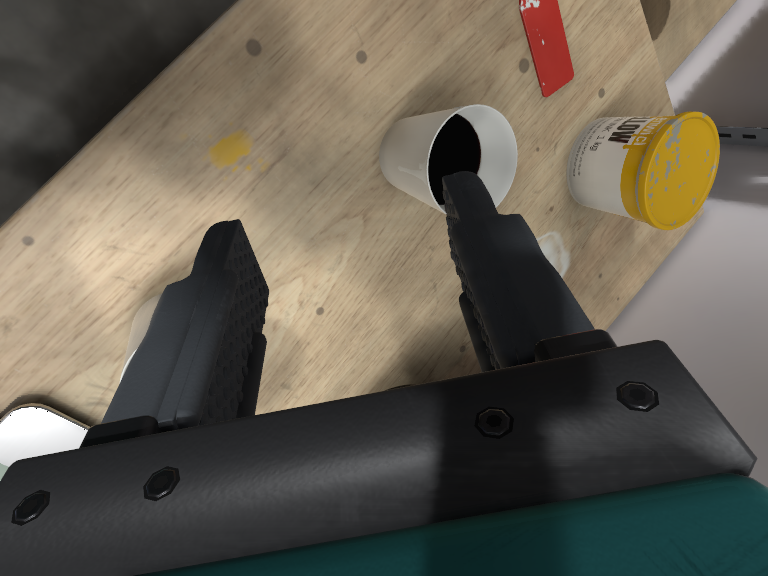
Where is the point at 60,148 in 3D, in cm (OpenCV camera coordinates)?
(-72.4, -31.2, 109.7)

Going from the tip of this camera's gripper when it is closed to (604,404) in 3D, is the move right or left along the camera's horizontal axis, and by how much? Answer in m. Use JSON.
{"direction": "right", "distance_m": 0.038}

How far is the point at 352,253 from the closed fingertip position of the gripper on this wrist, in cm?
35.5

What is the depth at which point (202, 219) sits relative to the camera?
0.425 metres

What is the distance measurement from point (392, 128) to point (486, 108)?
0.102 metres

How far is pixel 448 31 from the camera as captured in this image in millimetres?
480

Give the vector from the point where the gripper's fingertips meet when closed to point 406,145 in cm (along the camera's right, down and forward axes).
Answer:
(3.0, -10.9, 27.8)

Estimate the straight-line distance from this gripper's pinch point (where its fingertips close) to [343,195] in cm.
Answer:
33.9

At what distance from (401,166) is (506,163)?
0.096 m

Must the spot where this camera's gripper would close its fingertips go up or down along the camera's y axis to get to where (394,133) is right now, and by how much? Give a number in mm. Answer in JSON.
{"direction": "up", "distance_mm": 130}

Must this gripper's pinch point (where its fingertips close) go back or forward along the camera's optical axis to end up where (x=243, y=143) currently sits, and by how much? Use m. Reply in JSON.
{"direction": "forward", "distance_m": 0.270}

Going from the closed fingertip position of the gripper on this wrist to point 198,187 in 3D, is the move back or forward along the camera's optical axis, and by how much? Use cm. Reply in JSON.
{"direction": "forward", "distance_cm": 26.4}

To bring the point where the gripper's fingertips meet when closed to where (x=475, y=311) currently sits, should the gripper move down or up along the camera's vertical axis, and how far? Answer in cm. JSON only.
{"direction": "down", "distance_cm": 2.2}

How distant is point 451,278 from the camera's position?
0.580 meters

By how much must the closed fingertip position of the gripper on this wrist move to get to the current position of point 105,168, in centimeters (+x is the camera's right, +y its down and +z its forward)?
(-20.5, -7.7, 22.7)

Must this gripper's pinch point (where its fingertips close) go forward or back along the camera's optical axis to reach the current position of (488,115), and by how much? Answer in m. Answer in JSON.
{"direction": "forward", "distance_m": 0.270}

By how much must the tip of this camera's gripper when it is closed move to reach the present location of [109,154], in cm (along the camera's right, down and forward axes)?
(-20.1, -8.7, 22.6)

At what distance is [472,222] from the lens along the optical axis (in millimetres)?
119

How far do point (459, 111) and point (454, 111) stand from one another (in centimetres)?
4.1

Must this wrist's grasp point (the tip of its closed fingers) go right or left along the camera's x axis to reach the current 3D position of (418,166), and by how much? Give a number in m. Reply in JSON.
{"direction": "right", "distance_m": 0.039}
